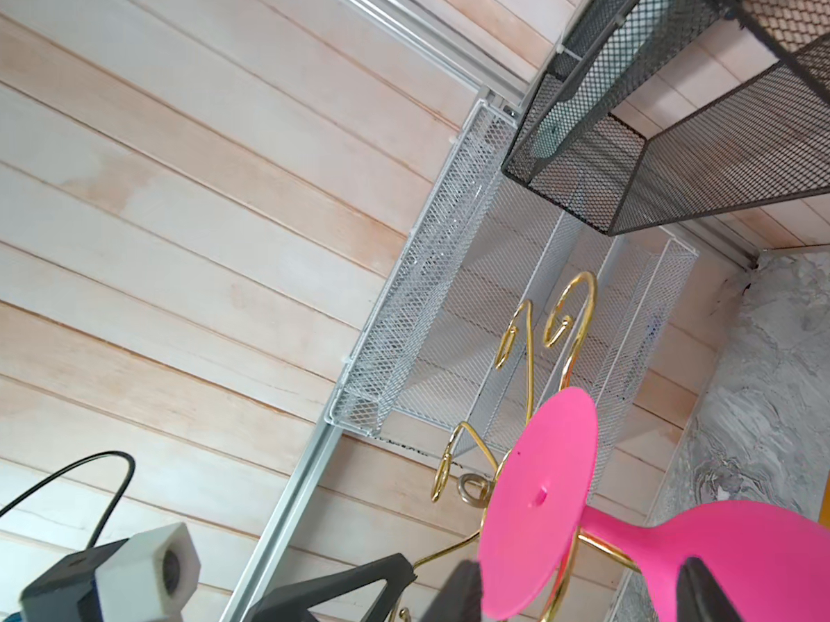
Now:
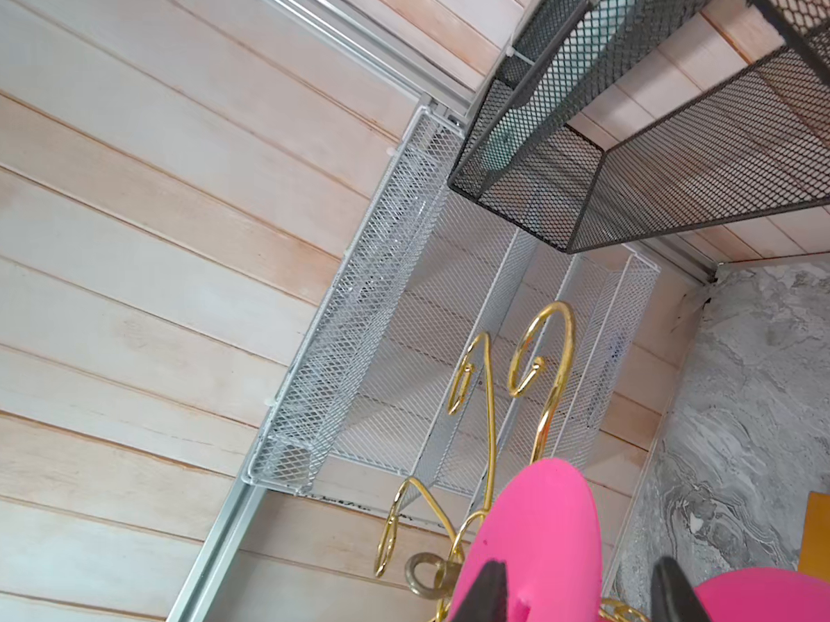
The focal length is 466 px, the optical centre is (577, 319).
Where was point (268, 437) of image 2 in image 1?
[344, 390]
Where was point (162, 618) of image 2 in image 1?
[257, 536]
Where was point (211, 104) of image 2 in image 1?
[302, 98]
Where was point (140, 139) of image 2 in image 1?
[245, 129]
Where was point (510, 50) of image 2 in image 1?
[560, 47]
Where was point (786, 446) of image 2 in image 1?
[813, 427]
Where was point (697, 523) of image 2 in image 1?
[724, 495]
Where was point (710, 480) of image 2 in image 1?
[739, 457]
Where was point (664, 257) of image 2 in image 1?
[705, 241]
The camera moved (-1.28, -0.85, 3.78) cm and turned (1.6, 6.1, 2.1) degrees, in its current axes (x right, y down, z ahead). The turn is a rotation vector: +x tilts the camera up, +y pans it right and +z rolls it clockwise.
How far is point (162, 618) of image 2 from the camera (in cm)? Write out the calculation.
In image 1: (257, 536)
Lens distortion: small, but non-square pixels can throw off triangulation
Depth ≈ 46.8 cm
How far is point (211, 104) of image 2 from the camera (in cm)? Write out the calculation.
In image 1: (302, 98)
Lens distortion: small, but non-square pixels can throw off triangulation
Depth ≈ 46.7 cm
